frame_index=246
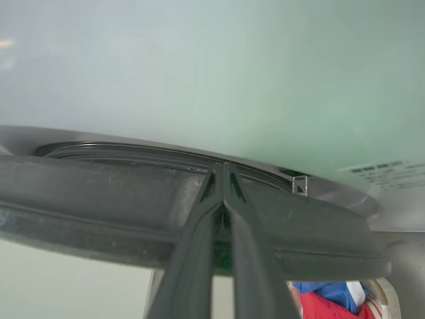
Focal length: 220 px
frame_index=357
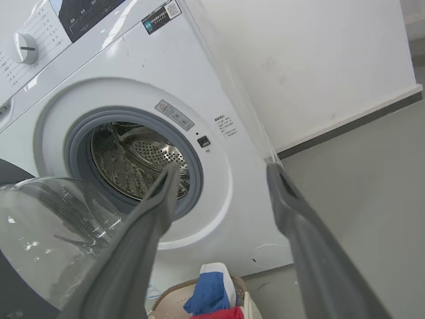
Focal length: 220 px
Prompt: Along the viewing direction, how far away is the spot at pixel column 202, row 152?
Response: approx. 0.490 m

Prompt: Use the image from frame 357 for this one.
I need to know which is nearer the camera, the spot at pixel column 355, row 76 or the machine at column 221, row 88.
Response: the machine at column 221, row 88

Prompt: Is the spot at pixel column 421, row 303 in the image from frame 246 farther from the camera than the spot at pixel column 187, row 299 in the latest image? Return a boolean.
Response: false

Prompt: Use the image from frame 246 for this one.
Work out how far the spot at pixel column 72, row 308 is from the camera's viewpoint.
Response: approx. 0.436 m

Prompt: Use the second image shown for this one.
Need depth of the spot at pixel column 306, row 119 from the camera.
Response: approx. 1.004 m

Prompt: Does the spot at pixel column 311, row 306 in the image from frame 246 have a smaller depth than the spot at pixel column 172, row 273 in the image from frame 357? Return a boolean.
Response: true

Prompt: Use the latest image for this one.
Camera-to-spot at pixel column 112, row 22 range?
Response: approx. 0.366 m

